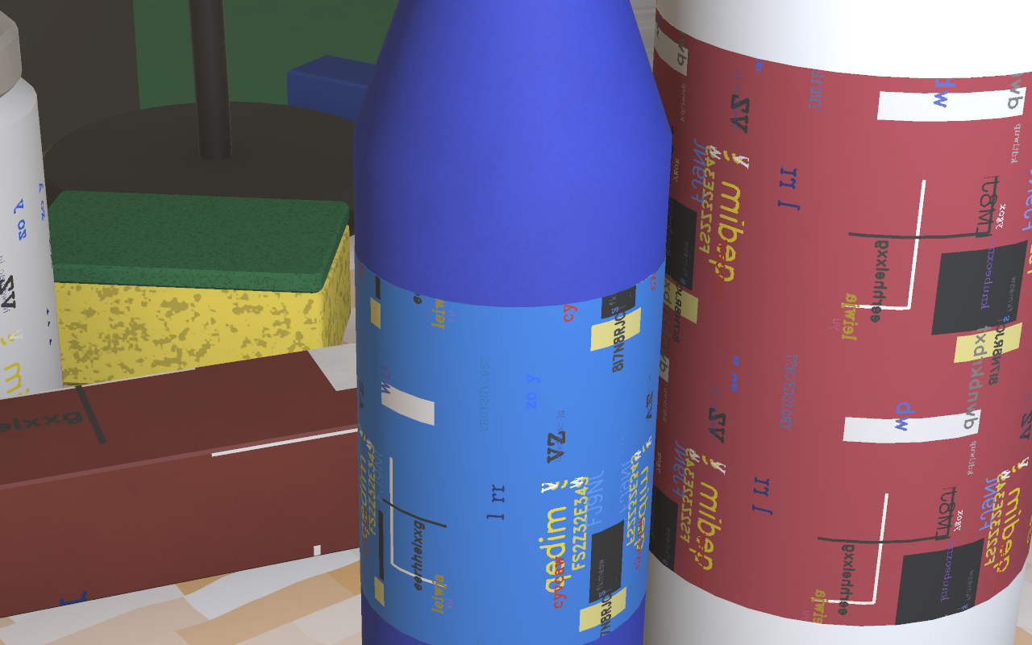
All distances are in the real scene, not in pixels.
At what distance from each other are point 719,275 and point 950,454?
5.7 cm

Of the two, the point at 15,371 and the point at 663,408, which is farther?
the point at 15,371

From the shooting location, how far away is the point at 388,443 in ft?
1.168

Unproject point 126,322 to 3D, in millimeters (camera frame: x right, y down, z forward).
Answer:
(-113, 0, 542)

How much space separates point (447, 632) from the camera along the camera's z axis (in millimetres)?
364

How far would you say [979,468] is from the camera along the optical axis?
0.367m

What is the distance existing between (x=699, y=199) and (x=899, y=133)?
0.043m

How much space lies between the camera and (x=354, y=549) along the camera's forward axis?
47.4 centimetres

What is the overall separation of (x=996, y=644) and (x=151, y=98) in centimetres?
303.8

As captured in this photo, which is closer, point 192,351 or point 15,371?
point 15,371

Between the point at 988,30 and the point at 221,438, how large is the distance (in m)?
0.214

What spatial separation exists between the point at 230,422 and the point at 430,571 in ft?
0.377

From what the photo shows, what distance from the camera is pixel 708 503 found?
37.9 centimetres

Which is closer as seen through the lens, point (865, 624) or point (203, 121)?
point (865, 624)

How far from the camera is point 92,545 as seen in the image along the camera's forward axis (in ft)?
1.456

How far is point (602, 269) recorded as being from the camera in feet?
1.100

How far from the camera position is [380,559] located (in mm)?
370

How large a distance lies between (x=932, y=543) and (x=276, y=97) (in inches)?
119.38

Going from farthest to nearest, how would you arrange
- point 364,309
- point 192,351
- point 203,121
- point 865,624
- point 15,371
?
1. point 203,121
2. point 192,351
3. point 15,371
4. point 865,624
5. point 364,309

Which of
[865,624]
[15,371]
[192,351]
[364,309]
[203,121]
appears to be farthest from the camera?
[203,121]

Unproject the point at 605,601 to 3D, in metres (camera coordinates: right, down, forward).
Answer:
(0.018, 0.055, 0.368)

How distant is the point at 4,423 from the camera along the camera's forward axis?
0.456m

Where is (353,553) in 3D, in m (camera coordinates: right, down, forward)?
(-0.041, 0.059, 0.472)
